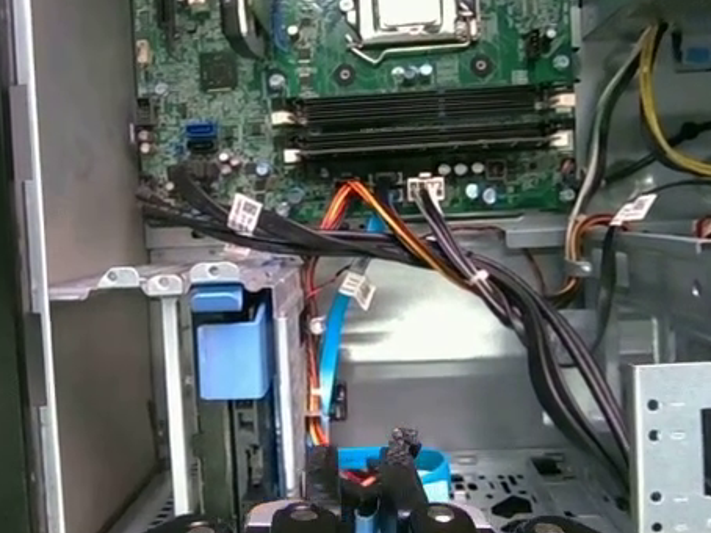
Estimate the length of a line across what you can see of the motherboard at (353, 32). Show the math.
Real size ≈ 24.4 cm
Endpoints: (135, 32), (570, 32)
Size in pixels = 570 - 135 = 435 px
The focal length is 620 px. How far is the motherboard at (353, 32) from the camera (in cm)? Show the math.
Depth = focal length * real size / size in pixels = 620 * 24.4 / 435 = 34.8 cm
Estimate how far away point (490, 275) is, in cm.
29.1
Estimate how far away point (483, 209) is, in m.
0.343
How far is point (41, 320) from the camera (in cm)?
20.6
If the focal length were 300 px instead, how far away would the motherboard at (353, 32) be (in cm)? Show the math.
Depth = focal length * real size / size in pixels = 300 * 24.4 / 435 = 16.8 cm
